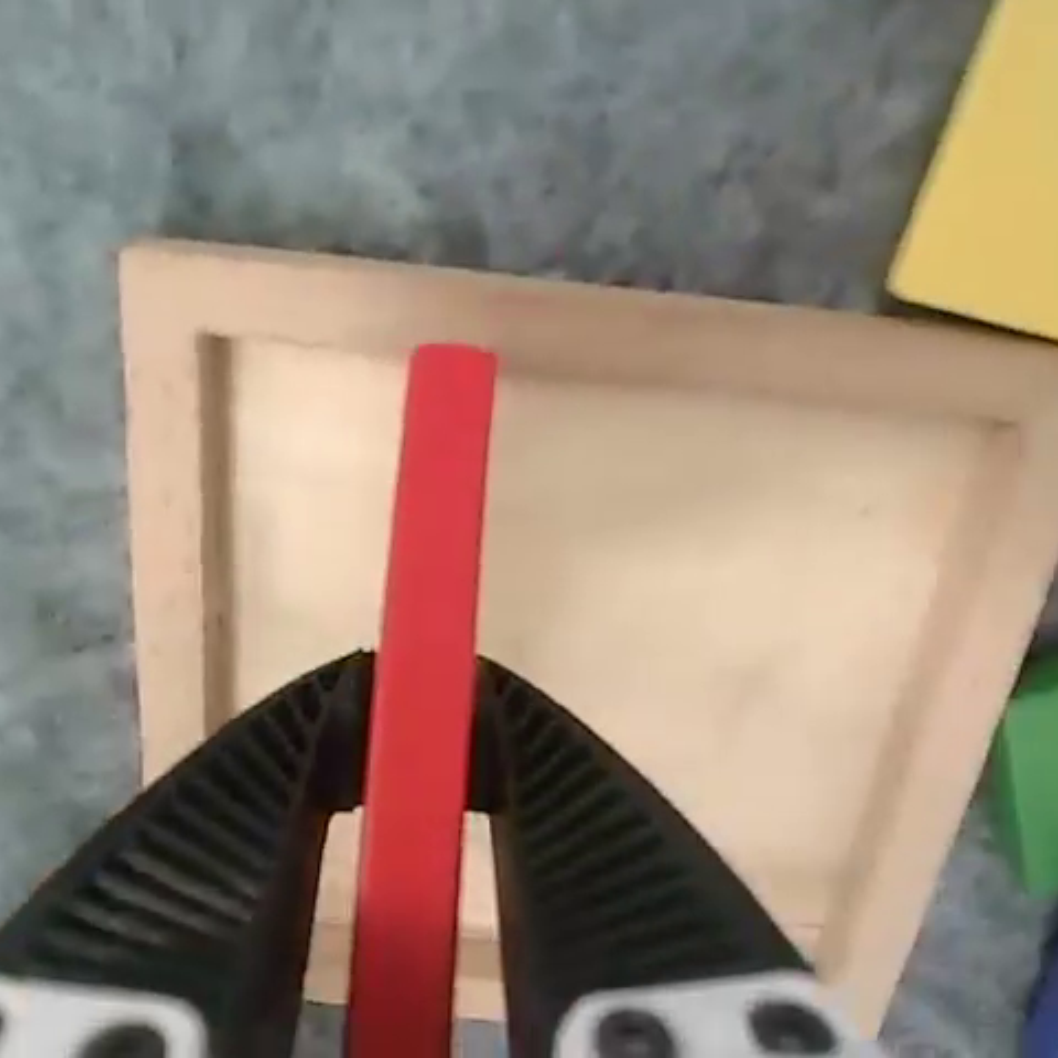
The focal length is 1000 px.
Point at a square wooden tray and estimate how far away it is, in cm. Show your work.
Position in the image: (170, 488)
Edges: (125, 397), (1004, 701)
Size in pixels = sqrt((1004 - 125)**2 + (701 - 397)**2) = 930 px
Actual size ~ 12.7 cm
Distance = focal length * actual size / size in pixels = 1000 * 12.7 / 930 = 13.7 cm
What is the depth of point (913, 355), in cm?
12.3
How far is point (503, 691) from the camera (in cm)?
11.7
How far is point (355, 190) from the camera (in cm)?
13.0
